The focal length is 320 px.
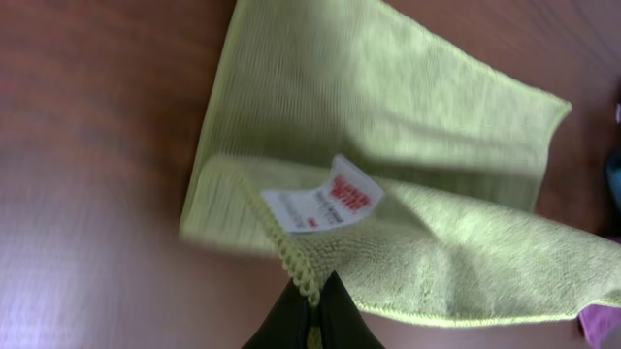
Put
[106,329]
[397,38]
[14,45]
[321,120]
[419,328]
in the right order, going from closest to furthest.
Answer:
[14,45] < [106,329] < [321,120] < [397,38] < [419,328]

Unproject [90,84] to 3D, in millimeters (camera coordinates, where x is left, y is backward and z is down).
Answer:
(95, -133, -39)

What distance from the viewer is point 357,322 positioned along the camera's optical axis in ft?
0.205

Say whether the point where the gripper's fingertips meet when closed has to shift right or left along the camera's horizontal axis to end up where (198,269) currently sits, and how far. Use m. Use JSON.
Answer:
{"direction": "left", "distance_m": 0.058}

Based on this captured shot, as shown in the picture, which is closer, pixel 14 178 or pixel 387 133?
pixel 14 178

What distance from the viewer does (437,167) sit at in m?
0.235

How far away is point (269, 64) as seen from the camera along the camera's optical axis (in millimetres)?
169

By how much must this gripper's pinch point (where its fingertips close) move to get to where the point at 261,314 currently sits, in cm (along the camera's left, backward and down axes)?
(2.9, -8.4, 4.6)

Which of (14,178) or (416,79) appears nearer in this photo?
(14,178)

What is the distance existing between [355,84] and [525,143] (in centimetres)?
19.7

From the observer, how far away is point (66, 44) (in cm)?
12.8

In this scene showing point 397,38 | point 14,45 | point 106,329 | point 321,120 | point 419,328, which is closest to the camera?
point 14,45

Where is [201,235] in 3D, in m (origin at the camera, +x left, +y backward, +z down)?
(0.057, -0.160, 0.030)

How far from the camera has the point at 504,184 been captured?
27.7 cm

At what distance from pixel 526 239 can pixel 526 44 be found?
7.53 inches

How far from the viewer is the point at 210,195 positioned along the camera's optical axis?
0.157 metres

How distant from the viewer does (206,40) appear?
15.4 cm

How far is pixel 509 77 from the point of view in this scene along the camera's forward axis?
0.274 metres

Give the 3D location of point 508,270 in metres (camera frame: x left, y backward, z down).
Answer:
(-0.119, -0.191, 0.058)

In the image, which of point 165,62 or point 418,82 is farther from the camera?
point 418,82

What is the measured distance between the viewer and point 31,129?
12.5 centimetres

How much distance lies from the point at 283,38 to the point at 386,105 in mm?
79

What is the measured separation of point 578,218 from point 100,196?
1.500 feet

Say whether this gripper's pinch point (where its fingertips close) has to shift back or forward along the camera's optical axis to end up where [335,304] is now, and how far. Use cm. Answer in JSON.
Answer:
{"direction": "back", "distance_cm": 2.5}

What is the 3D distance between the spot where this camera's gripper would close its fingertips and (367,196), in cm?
7.5

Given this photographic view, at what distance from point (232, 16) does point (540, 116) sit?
0.972ft

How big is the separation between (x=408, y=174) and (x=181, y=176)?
0.482 feet
